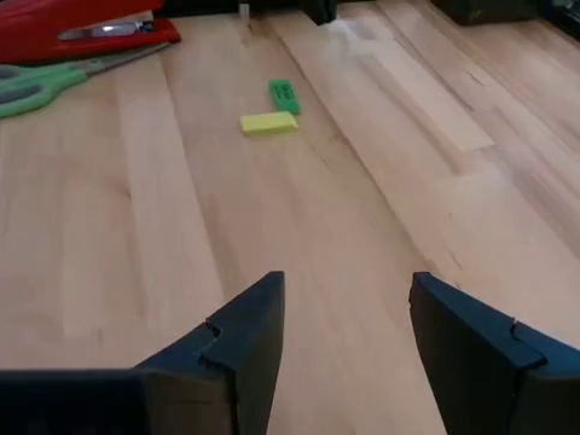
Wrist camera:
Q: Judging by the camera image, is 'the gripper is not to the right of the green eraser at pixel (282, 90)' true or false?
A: False
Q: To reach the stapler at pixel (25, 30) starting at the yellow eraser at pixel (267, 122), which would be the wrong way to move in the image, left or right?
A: Right
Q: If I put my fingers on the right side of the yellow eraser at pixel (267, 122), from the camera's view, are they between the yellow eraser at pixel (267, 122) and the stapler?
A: No
